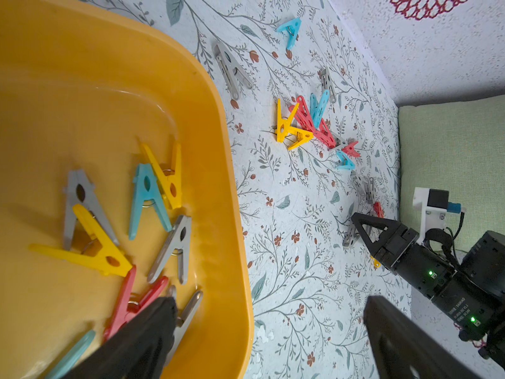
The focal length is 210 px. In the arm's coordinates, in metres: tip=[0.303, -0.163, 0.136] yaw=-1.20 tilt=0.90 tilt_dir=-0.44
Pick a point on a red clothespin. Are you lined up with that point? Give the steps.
Red clothespin: at (127, 309)
Spot straight below the gripper: (179, 261)
Offset right in the image ≈ -0.037 m
Offset up in the image ≈ -0.028 m
Image right, in the arm's axes = (cos(yaw), sin(yaw)) = (cos(-1.20), sin(-1.20)) = (0.362, -0.932)
Image up, in the arm's axes = (-sin(yaw), cos(yaw)) = (0.932, 0.362)
Move = offset right × image right + offset up × image up = -0.037 × (0.362, -0.932) + (-0.028) × (0.932, 0.362) = (-0.039, 0.024) m
Goal = tip + move = (0.303, -0.163) + (-0.039, 0.024) = (0.264, -0.139) m
Length of the move = √((-0.039)² + 0.024²) = 0.046 m
Lined up (within 0.02 m)? 0.046 ≥ 0.02, so no
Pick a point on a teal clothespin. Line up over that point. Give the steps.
Teal clothespin: at (146, 182)
Spot straight below the gripper: (179, 261)
Offset right in the image ≈ -0.028 m
Offset up in the image ≈ 0.062 m
Image right, in the arm's axes = (cos(yaw), sin(yaw)) = (cos(-1.20), sin(-1.20)) = (0.362, -0.932)
Image up, in the arm's axes = (-sin(yaw), cos(yaw)) = (0.932, 0.362)
Move = offset right × image right + offset up × image up = -0.028 × (0.362, -0.932) + 0.062 × (0.932, 0.362) = (0.048, 0.049) m
Goal = tip + move = (0.303, -0.163) + (0.048, 0.049) = (0.351, -0.114) m
Length of the move = √(0.048² + 0.049²) = 0.069 m
Already lined up (within 0.02 m)? 0.069 ≥ 0.02, so no
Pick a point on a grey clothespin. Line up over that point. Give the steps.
Grey clothespin: at (79, 191)
Spot straight below the gripper: (179, 261)
Offset right in the image ≈ -0.068 m
Offset up in the image ≈ 0.053 m
Image right, in the arm's axes = (cos(yaw), sin(yaw)) = (cos(-1.20), sin(-1.20)) = (0.362, -0.932)
Image up, in the arm's axes = (-sin(yaw), cos(yaw)) = (0.932, 0.362)
Move = offset right × image right + offset up × image up = -0.068 × (0.362, -0.932) + 0.053 × (0.932, 0.362) = (0.025, 0.083) m
Goal = tip + move = (0.303, -0.163) + (0.025, 0.083) = (0.328, -0.080) m
Length of the move = √(0.025² + 0.083²) = 0.087 m
Already lined up (within 0.02 m)? 0.087 ≥ 0.02, so no
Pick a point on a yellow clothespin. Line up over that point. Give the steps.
Yellow clothespin: at (102, 257)
Spot straight below the gripper: (179, 261)
Offset right in the image ≈ -0.054 m
Offset up in the image ≈ 0.011 m
Image right, in the arm's axes = (cos(yaw), sin(yaw)) = (cos(-1.20), sin(-1.20)) = (0.362, -0.932)
Image up, in the arm's axes = (-sin(yaw), cos(yaw)) = (0.932, 0.362)
Move = offset right × image right + offset up × image up = -0.054 × (0.362, -0.932) + 0.011 × (0.932, 0.362) = (-0.009, 0.054) m
Goal = tip + move = (0.303, -0.163) + (-0.009, 0.054) = (0.294, -0.109) m
Length of the move = √((-0.009)² + 0.054²) = 0.055 m
Already lined up (within 0.02 m)? 0.055 ≥ 0.02, so no
